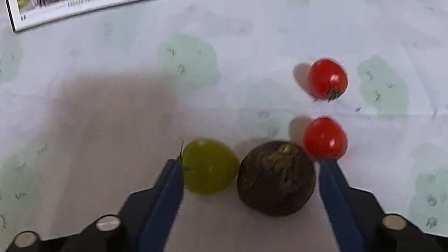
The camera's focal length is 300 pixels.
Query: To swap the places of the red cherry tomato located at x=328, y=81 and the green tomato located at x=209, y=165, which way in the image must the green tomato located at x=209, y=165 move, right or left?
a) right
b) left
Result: a) right
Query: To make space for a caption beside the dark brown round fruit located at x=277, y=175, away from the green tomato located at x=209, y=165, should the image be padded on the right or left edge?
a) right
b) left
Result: a) right
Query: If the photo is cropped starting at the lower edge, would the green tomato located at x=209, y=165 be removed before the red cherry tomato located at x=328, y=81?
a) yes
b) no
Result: a) yes
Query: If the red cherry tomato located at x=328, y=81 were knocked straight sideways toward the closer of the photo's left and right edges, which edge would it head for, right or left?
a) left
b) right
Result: b) right
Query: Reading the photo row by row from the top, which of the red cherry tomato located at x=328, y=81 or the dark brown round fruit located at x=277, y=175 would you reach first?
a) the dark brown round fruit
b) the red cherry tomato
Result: b) the red cherry tomato
